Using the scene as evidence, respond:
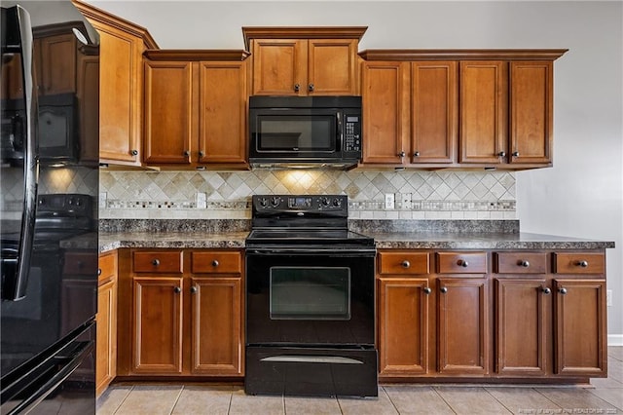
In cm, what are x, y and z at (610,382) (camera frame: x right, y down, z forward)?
(192, 112, 228)

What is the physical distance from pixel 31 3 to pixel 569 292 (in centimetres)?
281

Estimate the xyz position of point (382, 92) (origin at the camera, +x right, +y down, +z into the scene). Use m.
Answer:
(0.49, -0.79, 2.44)

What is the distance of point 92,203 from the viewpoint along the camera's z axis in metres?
1.42

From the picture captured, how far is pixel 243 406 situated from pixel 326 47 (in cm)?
229

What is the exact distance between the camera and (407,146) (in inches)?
96.5

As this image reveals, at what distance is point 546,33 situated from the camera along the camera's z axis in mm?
2857

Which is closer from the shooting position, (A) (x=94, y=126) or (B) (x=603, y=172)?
(A) (x=94, y=126)

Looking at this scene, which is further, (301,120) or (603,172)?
(603,172)

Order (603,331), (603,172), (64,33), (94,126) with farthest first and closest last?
1. (603,172)
2. (603,331)
3. (94,126)
4. (64,33)

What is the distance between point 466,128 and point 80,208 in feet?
7.54

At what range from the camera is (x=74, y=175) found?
4.14ft

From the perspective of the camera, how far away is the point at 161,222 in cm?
274

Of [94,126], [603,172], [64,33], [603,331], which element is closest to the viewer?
[64,33]

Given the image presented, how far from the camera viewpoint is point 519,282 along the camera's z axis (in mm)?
2133

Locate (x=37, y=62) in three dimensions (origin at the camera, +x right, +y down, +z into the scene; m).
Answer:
(-0.80, -0.42, 1.04)

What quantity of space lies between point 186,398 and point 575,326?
2.33m

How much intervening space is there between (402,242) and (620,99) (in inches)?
90.2

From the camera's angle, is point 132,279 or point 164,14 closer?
point 132,279

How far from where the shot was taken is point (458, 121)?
2.45m

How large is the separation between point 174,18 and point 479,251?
2834 millimetres

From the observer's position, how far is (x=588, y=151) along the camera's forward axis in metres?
2.82

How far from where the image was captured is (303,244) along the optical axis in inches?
83.9
